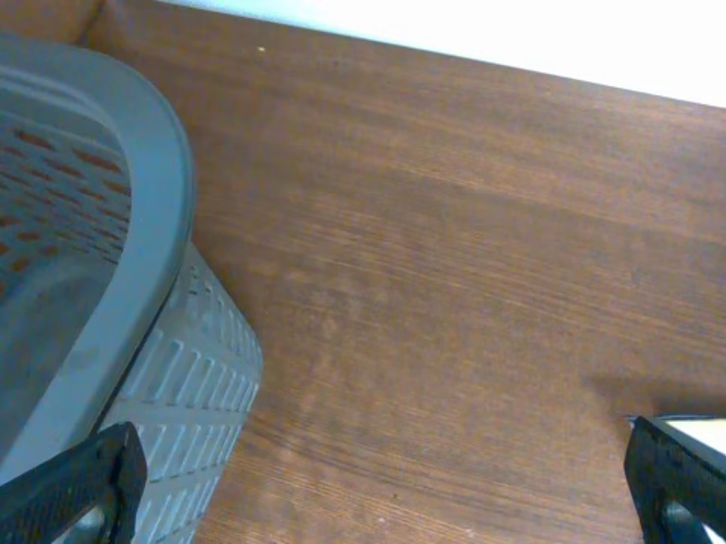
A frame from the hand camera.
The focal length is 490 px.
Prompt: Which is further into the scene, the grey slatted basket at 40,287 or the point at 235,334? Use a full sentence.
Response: Of the pair the grey slatted basket at 40,287 and the point at 235,334, the one farther out is the grey slatted basket at 40,287.

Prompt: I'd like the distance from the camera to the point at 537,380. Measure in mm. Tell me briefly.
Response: The depth of the point at 537,380 is 397 millimeters.

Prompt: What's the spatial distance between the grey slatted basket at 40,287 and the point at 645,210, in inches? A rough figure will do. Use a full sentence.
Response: The 3D distance between the grey slatted basket at 40,287 and the point at 645,210 comes to 21 inches.

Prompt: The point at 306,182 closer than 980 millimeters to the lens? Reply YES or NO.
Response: YES

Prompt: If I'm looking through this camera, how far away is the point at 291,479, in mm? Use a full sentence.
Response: The distance between the lens and the point at 291,479 is 391 millimeters.

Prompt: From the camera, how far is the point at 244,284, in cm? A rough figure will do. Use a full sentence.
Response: Along the camera's viewing axis, the point at 244,284 is 45 centimeters out.

